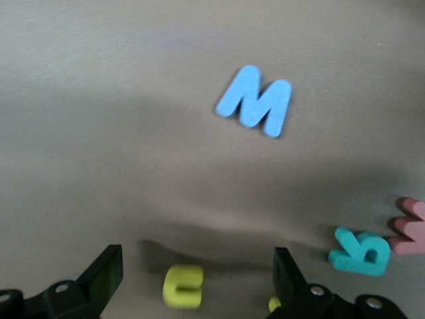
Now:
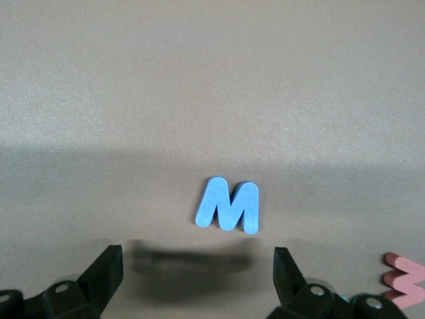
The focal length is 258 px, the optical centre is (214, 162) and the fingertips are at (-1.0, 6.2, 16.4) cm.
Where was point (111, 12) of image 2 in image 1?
out of view
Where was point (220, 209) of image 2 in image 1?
[245, 102]
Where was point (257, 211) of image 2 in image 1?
[284, 112]
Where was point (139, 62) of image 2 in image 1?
out of view
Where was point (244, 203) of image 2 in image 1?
[272, 101]
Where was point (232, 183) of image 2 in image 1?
[266, 79]
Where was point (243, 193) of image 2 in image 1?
[273, 90]
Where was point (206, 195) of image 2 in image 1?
[235, 82]
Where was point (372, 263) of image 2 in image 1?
[386, 203]
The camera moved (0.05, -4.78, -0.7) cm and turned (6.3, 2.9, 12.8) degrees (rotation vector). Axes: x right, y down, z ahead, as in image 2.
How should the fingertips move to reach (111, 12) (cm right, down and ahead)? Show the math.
In image 1: out of view, so can't triangulate
Estimated depth ≈ 15.0 cm
Right of the camera = (x - centre x) × depth / focal length = (111 - 214) × 15.0 / 258 = -6.0 cm
Down from the camera = (y - centre y) × depth / focal length = (12 - 162) × 15.0 / 258 = -8.7 cm
Offset = (right, down, depth) - fingertips = (-6.0, -8.7, 15.0) - (-1.0, 6.2, 16.4) = (-5.0, -14.9, -1.4) cm
Is that point where the fingertips would close? no
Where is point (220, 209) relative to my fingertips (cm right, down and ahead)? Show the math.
In image 1: (245, 102)
Lens distortion: small
Corrected for the turn = (245, 102) rotated by (-6.3, -2.9, -12.8) degrees = (221, 127)
Disparity in y = 127 - 209 = -82 px
Pixels from centre = 127 - 162 = -35 px
Depth = (focal length × move down - pixels from centre × move ahead) / disparity = (258 × (-4.78) - (-35) × (-0.7)) / (-82) = (-1233.24 - 24.5) / (-82) = -1257.74 / (-82) = 15.3 cm
Right of the camera = (x - centre x) × depth / focal length = (220 - 214) × 15.3 / 258 = 0.4 cm
Down from the camera = (y - centre y) × depth / focal length = (209 - 162) × 15.3 / 258 = 2.8 cm
Offset = (right, down, depth) - fingertips = (0.4, 2.8, 15.3) - (-1.0, 6.2, 16.4) = (1.4, -3.4, -1.1) cm
Is that point where the fingertips would close? no
